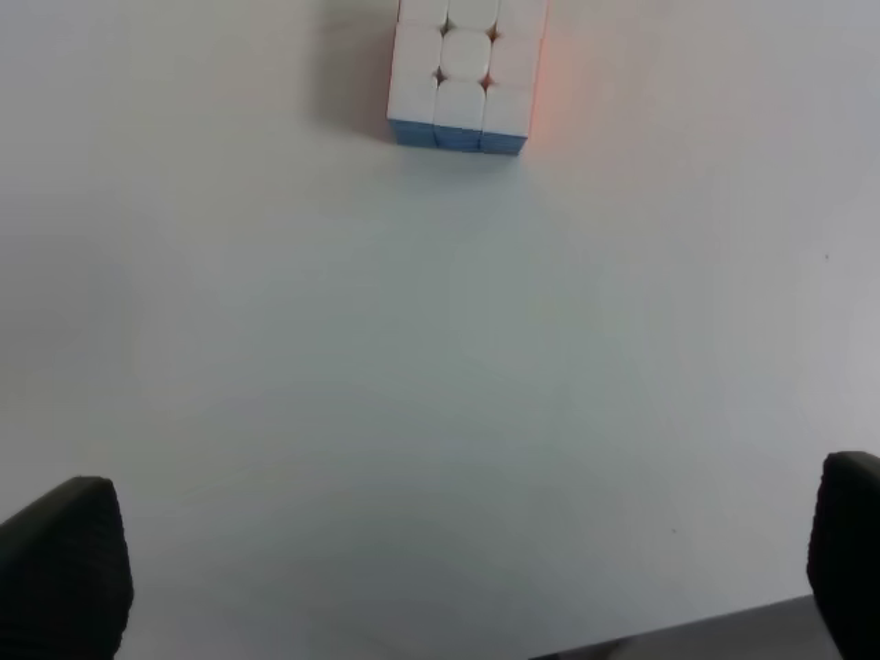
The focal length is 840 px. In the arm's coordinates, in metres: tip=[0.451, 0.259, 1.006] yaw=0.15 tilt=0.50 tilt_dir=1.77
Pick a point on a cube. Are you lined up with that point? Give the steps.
Cube: pixel (462, 76)
Going straight down, the gripper lands at: (471, 444)
Offset right in the image ≈ 0.002 m
Offset up in the image ≈ 0.142 m
Image right, in the arm's axes = (cos(yaw), sin(yaw)) = (cos(0.15), sin(0.15)) = (0.989, 0.149)
Image up, in the arm's axes = (-sin(yaw), cos(yaw)) = (-0.149, 0.989)
Move = offset right * image right + offset up * image up = 0.002 * (0.989, 0.149) + 0.142 * (-0.149, 0.989) = (-0.019, 0.141) m
New position = tip + move = (0.451, 0.259) + (-0.019, 0.141) = (0.432, 0.400) m
Length of the move = sqrt((-0.019)^2 + 0.141^2) = 0.142 m
Lined up (within 0.02 m)? 0.142 >= 0.02, so no
